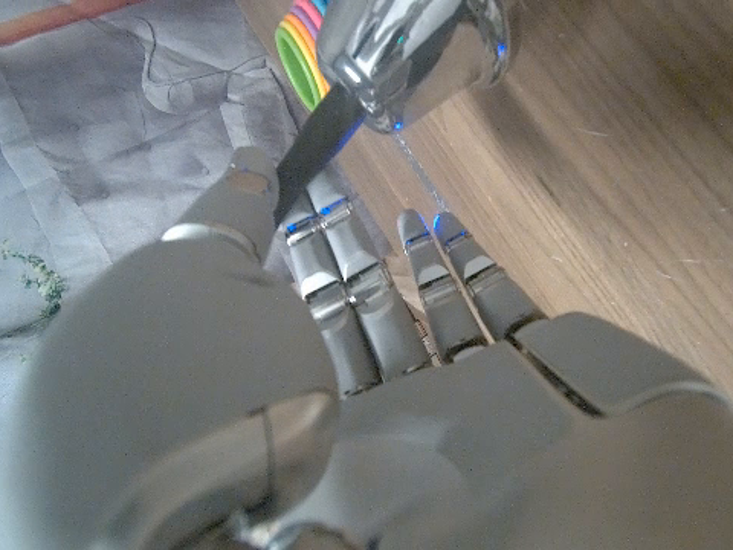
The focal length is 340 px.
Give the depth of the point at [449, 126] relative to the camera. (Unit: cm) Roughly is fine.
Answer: 25
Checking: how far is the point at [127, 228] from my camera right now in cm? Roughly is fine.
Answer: 62
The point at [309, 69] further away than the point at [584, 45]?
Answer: Yes.
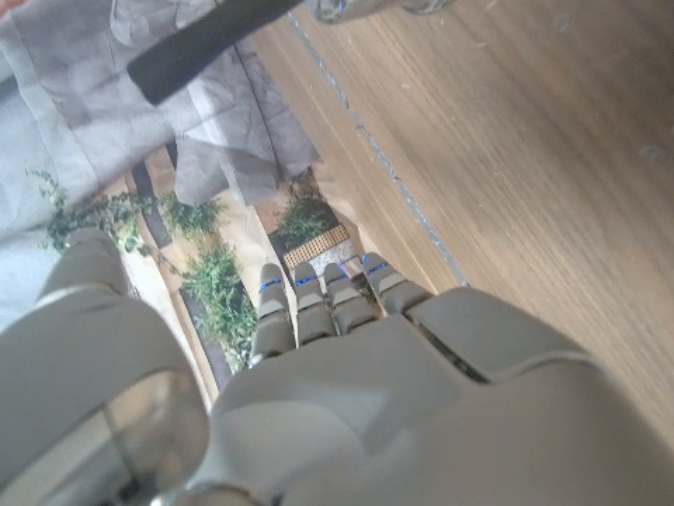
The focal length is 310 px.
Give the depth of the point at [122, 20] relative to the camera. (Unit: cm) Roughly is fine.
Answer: 61
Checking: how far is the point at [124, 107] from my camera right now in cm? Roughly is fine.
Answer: 60
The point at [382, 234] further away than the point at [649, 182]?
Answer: Yes.
